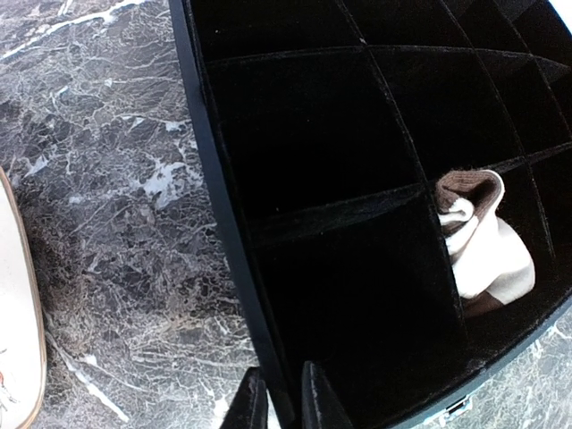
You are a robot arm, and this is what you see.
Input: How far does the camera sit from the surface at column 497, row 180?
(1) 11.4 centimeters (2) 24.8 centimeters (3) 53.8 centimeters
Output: (1)
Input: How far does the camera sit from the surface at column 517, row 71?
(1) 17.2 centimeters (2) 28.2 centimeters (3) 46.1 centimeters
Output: (1)
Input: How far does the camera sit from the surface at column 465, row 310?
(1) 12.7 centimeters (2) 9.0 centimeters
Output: (1)
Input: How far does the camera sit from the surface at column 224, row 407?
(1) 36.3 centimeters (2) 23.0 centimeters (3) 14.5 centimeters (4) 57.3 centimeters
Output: (3)
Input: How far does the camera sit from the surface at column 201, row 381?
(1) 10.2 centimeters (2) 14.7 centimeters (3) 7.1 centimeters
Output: (2)
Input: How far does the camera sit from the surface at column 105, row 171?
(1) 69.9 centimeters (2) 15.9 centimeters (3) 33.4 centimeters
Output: (2)
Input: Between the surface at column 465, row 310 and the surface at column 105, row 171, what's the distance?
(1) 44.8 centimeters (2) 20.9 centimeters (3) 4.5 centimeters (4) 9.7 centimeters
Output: (2)
